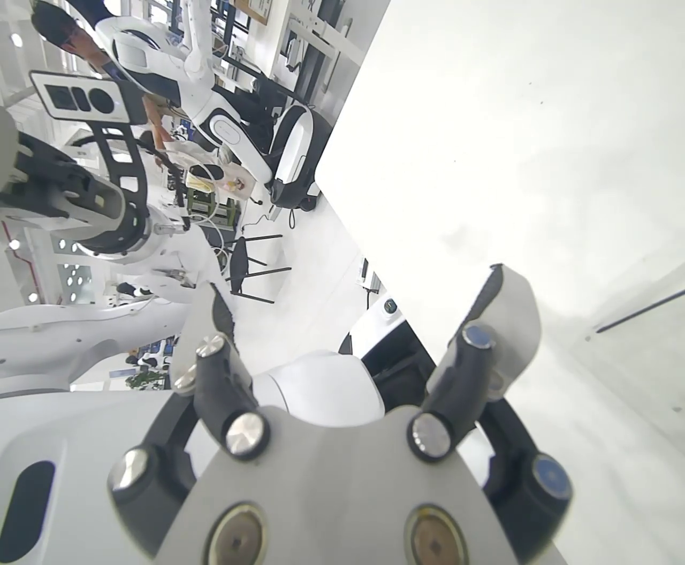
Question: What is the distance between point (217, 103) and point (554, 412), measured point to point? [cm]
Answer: 194.2cm.

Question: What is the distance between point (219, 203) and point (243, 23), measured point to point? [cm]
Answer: 251.4cm.

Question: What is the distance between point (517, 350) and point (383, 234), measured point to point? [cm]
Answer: 32.6cm.

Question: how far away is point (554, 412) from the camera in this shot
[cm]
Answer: 21.0cm.

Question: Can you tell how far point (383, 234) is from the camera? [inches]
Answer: 15.4in.

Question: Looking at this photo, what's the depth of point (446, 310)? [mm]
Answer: 297mm.

